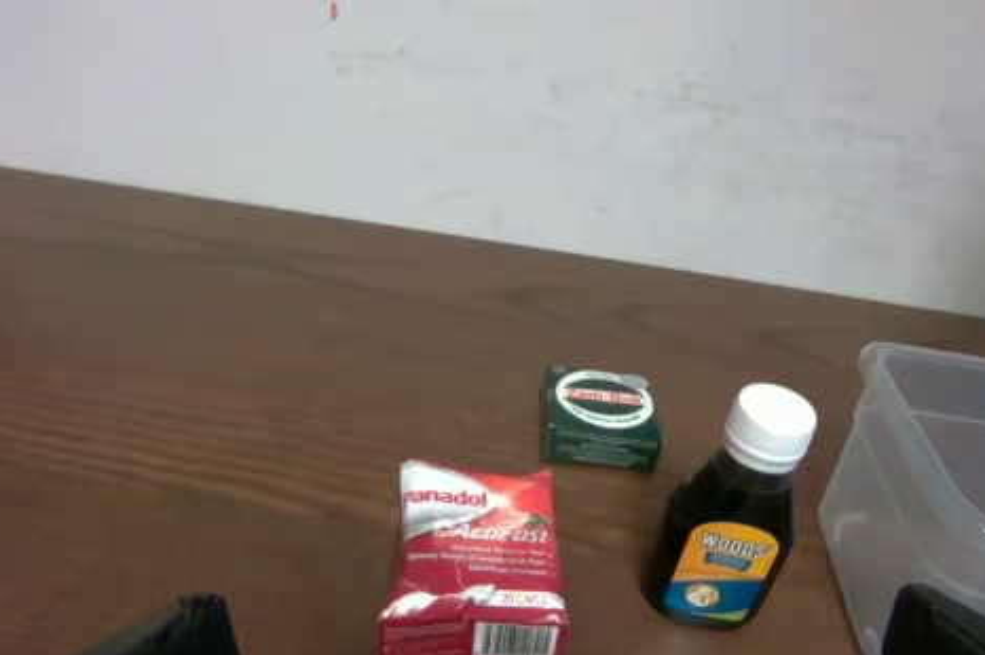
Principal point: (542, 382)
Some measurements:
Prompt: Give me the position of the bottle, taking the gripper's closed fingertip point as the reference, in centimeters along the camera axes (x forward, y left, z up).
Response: (17.1, -7.0, -2.9)

